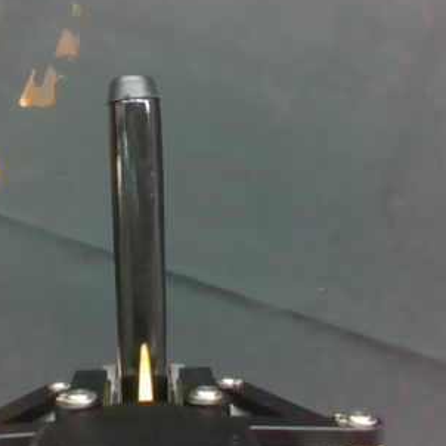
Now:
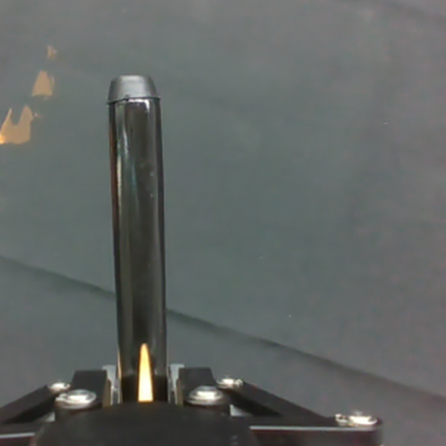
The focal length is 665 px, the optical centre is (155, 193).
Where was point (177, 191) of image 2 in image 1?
[206, 158]
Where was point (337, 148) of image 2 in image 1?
[374, 115]
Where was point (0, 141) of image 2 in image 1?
[23, 103]
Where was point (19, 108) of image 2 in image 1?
[43, 69]
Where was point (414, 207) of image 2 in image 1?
out of view
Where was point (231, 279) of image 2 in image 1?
[260, 250]
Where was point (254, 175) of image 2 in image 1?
[287, 142]
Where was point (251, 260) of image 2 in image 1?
[282, 231]
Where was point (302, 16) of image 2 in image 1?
out of view
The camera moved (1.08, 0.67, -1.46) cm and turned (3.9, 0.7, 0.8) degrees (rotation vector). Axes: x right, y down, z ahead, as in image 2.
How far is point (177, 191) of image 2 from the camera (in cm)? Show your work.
In image 1: (206, 158)
Lens distortion: small
Corrected for the turn = (206, 158) rotated by (-3.9, -0.7, -0.8) degrees = (198, 203)
Parallax in x = 198 − 177 = 21 px
Pixels from centre = 198 − 155 = 43 px
Depth = (focal length × move right − pixels from centre × move ahead) / parallax = (665 × 1.08 − 43 × (-1.46)) / 21 = (718.2 − (-62.78)) / 21 = 780.98 / 21 = 37.2 cm
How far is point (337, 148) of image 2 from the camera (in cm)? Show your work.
In image 1: (374, 115)
Lens distortion: small
Corrected for the turn = (374, 115) rotated by (-3.9, -0.7, -0.8) degrees = (363, 158)
Parallax in x = 363 − 337 = 26 px
Pixels from centre = 363 − 155 = 208 px
Depth = (focal length × move right − pixels from centre × move ahead) / parallax = (665 × 1.08 − 208 × (-1.46)) / 26 = (718.2 − (-303.68)) / 26 = 1021.88 / 26 = 39.3 cm
